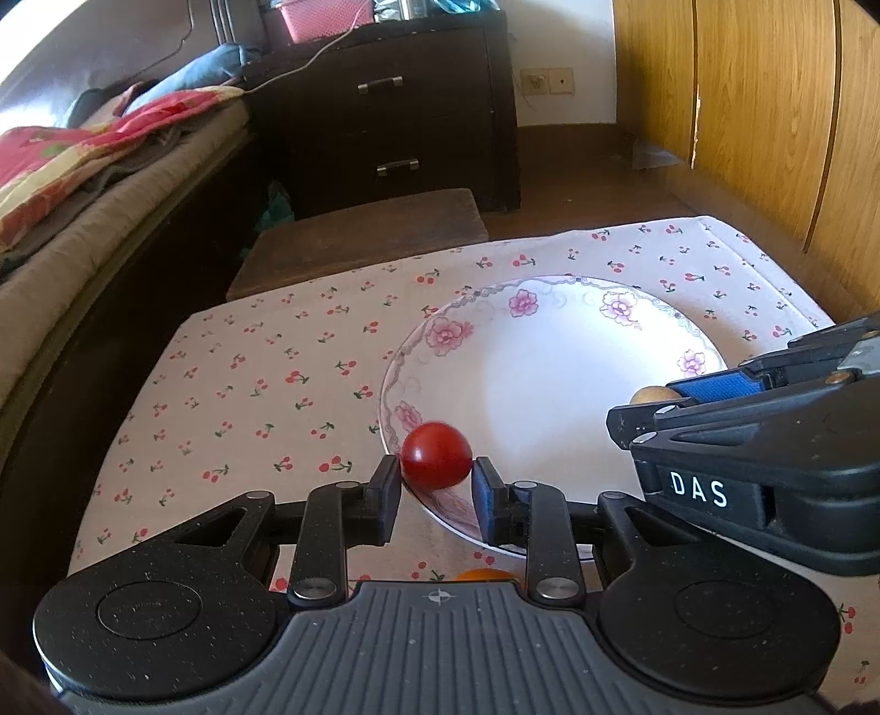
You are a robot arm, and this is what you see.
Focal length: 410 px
**Question:** What is the 3D position of the dark dresser relative to the camera, given as x, y, z in millimeters with axes x right, y down, z forward?
**Answer:** (-70, -546, 724)

